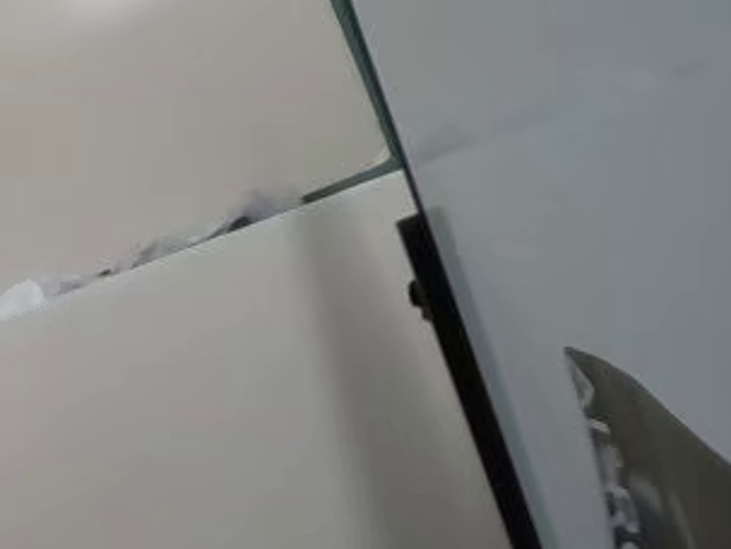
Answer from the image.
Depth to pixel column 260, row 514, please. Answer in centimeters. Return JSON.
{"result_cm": 111.0}
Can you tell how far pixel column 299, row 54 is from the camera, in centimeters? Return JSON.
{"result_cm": 126.7}
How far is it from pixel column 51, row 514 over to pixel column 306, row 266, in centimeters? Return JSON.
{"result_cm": 26.9}
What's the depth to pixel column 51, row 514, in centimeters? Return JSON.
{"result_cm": 111.6}
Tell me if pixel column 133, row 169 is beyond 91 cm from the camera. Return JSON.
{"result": true}
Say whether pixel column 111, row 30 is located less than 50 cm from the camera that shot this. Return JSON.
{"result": false}
